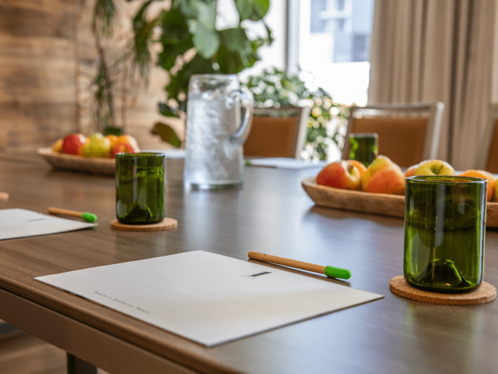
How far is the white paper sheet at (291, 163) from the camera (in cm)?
192.5
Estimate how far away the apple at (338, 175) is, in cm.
103.9
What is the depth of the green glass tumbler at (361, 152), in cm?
129.1
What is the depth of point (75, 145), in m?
1.77
